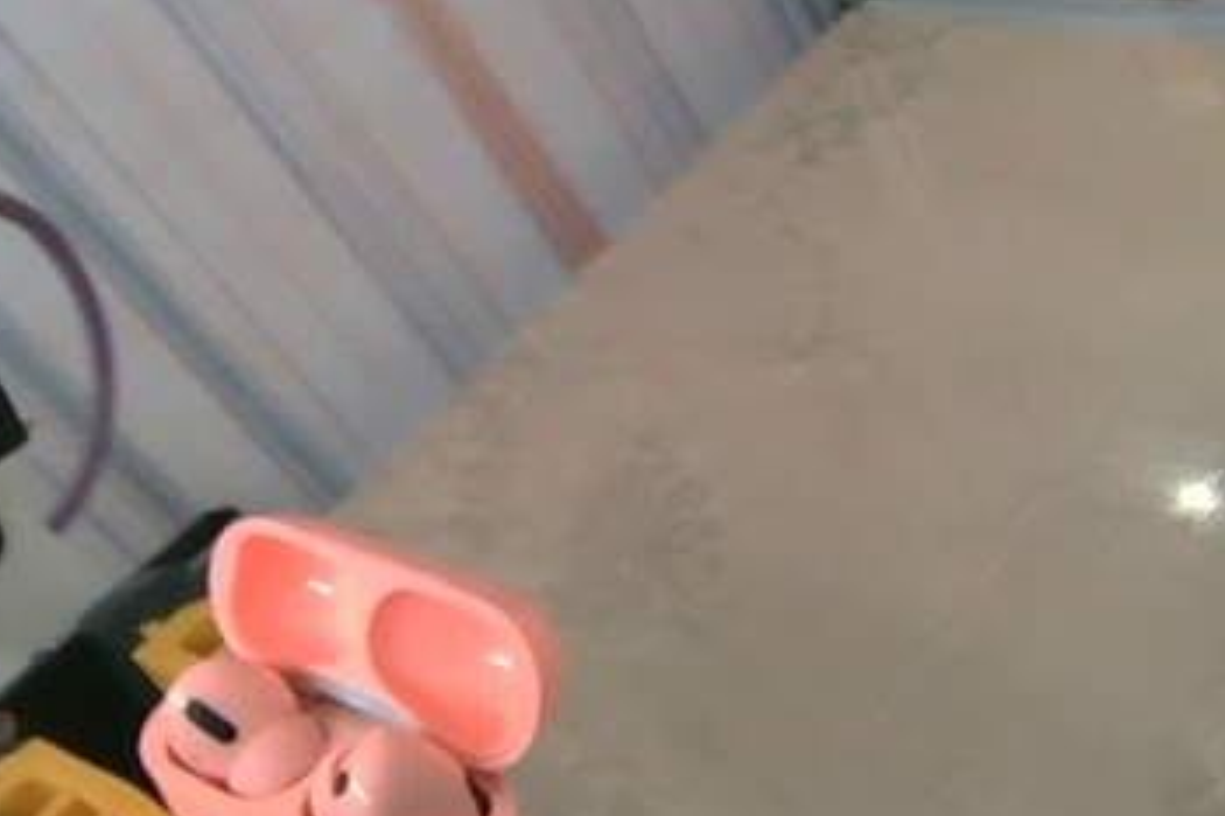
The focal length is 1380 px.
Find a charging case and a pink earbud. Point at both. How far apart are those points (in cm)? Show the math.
Charging case: pixel (411, 642), depth: about 17.8 cm
Pink earbud: pixel (239, 730), depth: about 17.8 cm
Offset across the image: about 2.5 cm
Depth offset = 17.8 - 17.8 = 0.0 cm
Distance = sqrt(offset across the image^2 + depth offset^2) = sqrt(2.5^2 + 0.0^2) = 2.5 cm
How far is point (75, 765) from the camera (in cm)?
20.4
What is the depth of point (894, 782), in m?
0.48
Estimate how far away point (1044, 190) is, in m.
0.69
